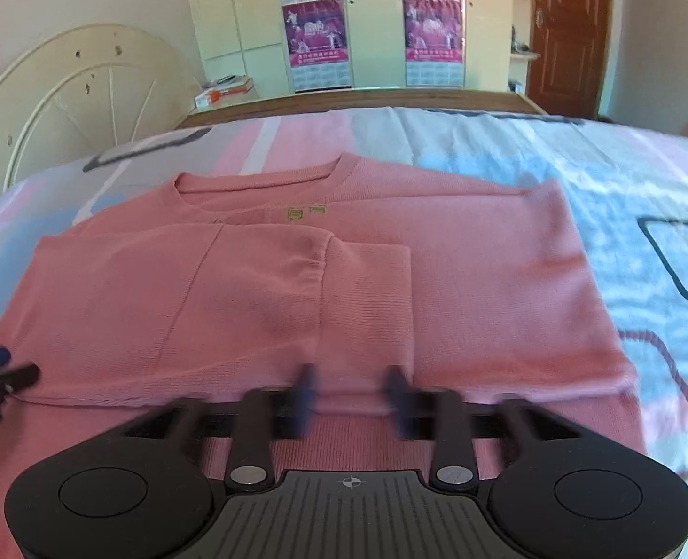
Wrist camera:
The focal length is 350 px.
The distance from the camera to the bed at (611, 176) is 0.292 m.
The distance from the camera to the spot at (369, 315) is 0.200 m.
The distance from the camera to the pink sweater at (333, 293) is 0.214 m.
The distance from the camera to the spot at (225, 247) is 0.256 m.
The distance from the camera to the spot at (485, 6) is 1.641 m.
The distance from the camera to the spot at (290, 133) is 0.413 m.
